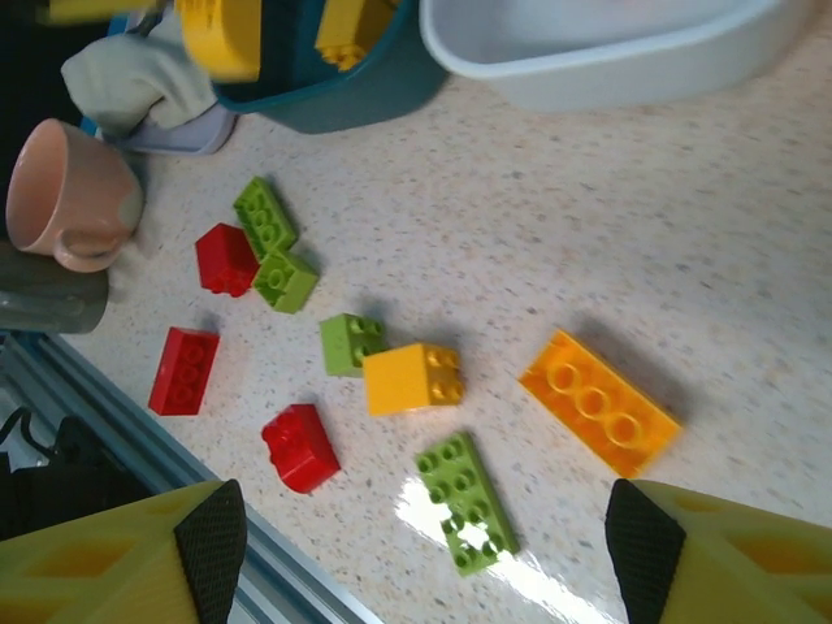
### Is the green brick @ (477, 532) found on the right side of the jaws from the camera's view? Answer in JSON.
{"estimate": true}

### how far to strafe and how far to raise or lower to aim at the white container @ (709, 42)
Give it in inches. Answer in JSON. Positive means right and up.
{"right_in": 3.8, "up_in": 3.2}

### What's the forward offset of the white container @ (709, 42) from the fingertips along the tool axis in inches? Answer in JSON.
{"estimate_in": 5.0}

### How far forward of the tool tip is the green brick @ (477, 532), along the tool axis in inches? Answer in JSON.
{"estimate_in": 4.2}

